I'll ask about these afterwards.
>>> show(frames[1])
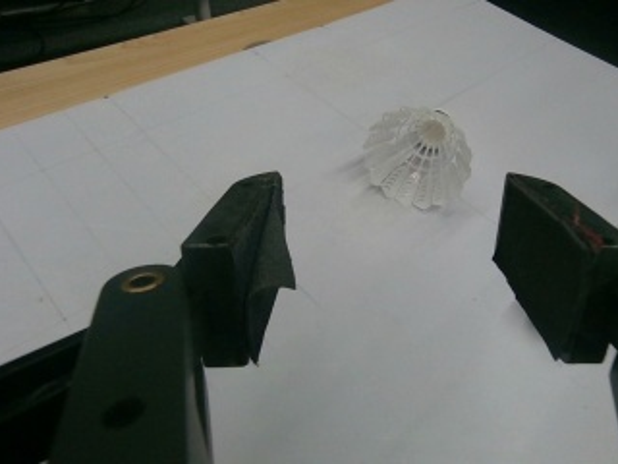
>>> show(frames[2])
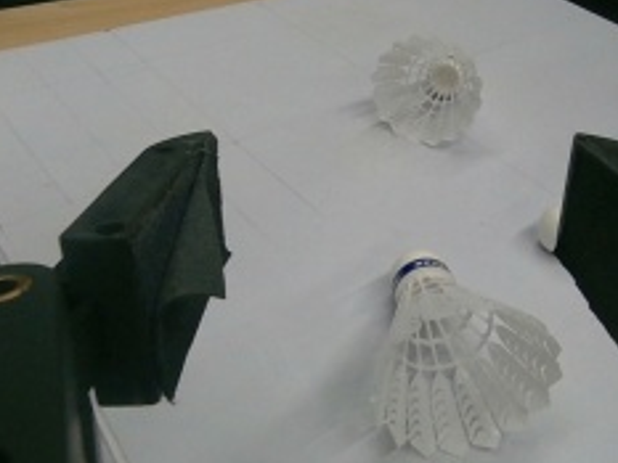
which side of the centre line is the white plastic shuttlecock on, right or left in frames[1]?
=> Right.
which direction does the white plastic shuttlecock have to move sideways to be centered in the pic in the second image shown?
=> Left.
